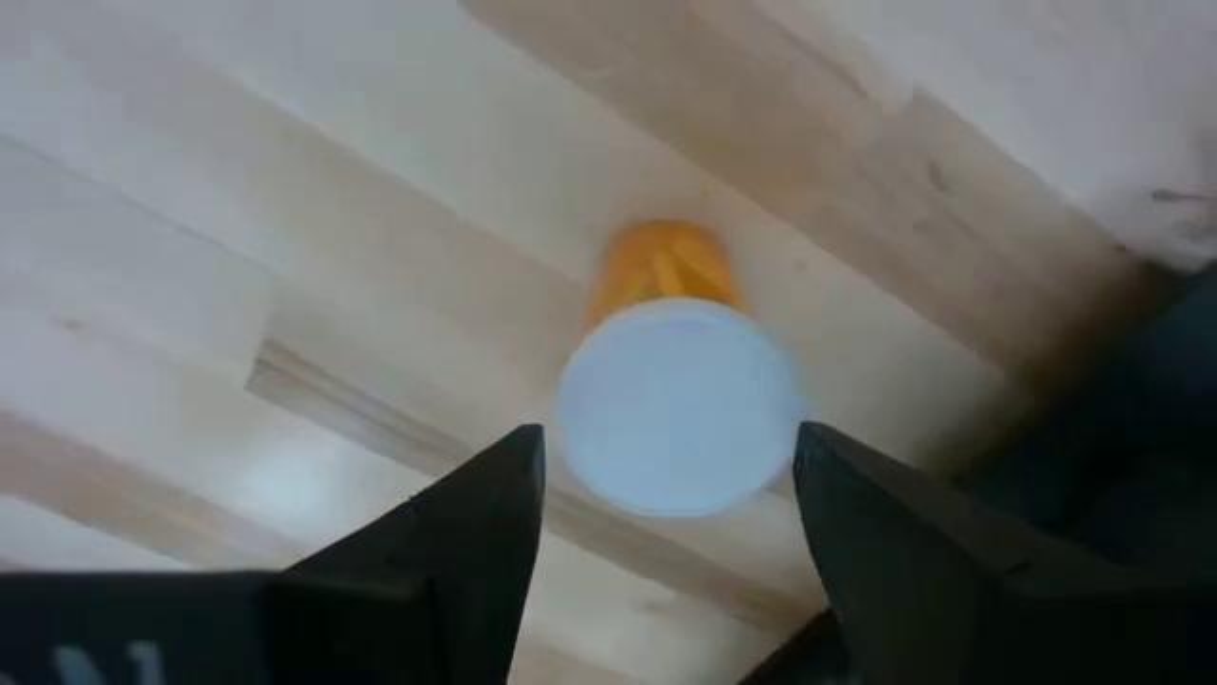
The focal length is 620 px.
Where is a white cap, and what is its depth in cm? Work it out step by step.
Pixel: (681, 406)
Edge pixels: (595, 493), (759, 329)
Apparent span = sqrt((759 - 595)^2 + (493 - 329)^2) = 232 px
Real span ≈ 4.3 cm
Depth = focal length * real span / apparent span = 620 * 4.3 / 232 = 11.5 cm
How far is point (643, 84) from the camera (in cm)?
14.4
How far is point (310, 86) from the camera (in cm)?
14.6
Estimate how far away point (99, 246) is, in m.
0.167
